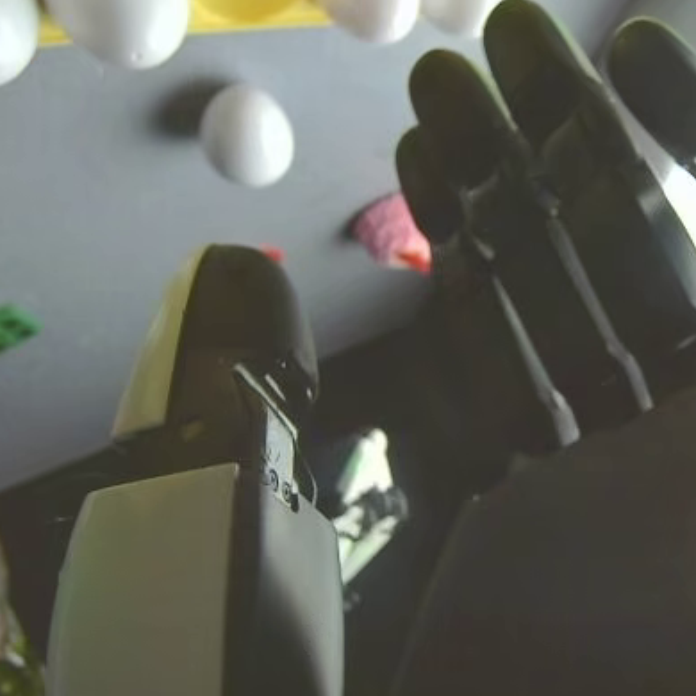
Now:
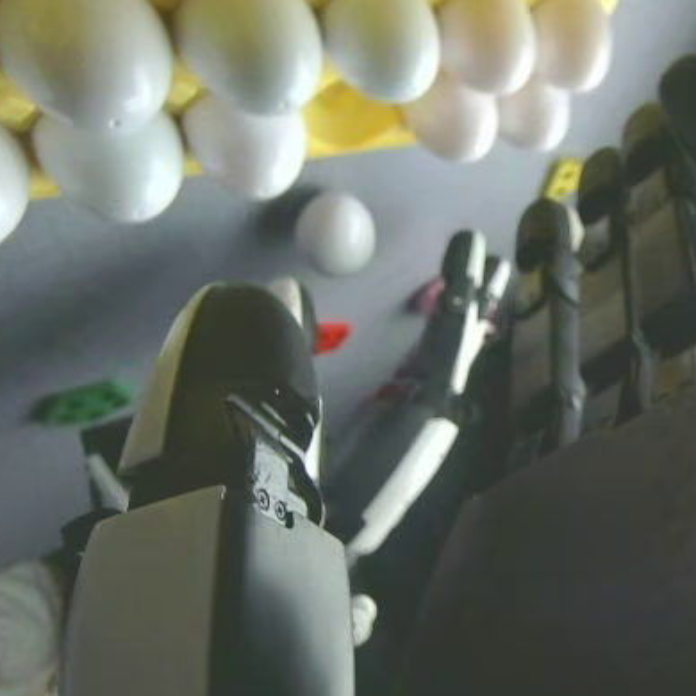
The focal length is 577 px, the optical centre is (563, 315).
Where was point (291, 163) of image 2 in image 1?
[172, 24]
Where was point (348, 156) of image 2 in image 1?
[249, 34]
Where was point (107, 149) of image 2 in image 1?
out of view
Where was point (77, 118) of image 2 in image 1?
out of view
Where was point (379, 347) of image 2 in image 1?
[313, 273]
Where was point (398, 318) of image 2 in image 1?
[336, 246]
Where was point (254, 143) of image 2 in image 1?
out of view
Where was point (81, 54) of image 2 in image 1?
out of view
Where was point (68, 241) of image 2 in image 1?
out of view
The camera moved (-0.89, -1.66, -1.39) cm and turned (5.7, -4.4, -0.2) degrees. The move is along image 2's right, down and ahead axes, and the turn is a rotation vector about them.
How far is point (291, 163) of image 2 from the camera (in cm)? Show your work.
In image 1: (172, 24)
Lens distortion: small
Without the rotation = (172, 24) rotated by (-5.7, 4.4, 0.2) degrees = (249, 103)
Parallax in y = 103 - 163 = -60 px
Pixels from centre = 103 - 315 = -212 px
Depth = (focal length * move down - pixels from centre * move ahead) / parallax = (577 * (-1.66) - (-212) * (-1.39)) / (-60) = (-957.82 - 294.68) / (-60) = -1252.5 / (-60) = 20.9 cm
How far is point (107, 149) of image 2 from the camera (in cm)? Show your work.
In image 1: out of view, so can't triangulate
Estimated depth ≈ 16.3 cm
